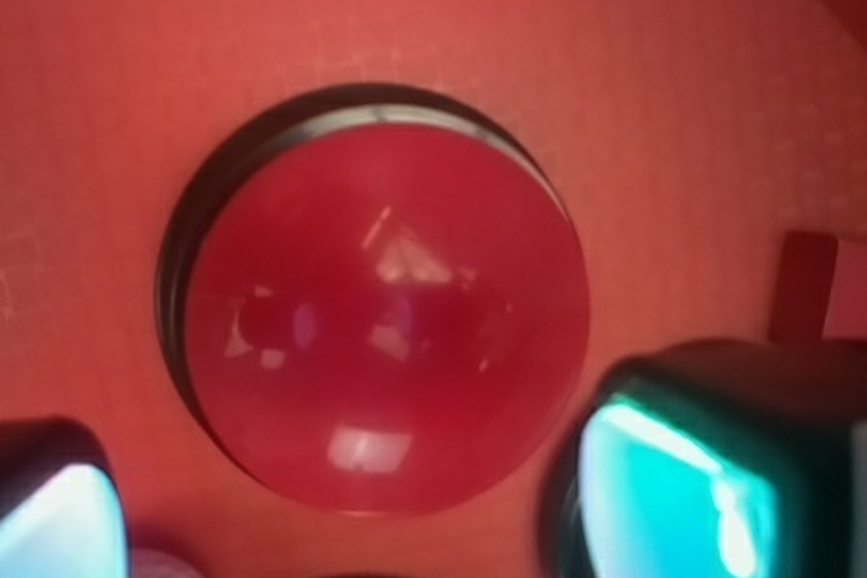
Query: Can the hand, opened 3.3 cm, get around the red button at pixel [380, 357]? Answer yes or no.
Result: no
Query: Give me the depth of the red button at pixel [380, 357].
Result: about 0.105 m
